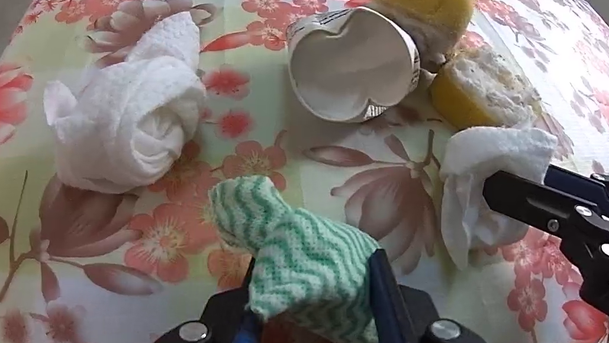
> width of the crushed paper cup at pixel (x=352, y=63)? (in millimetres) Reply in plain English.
I'd put it at 54 mm.
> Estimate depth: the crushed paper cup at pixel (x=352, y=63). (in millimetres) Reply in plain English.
The crushed paper cup at pixel (x=352, y=63) sits about 147 mm away.
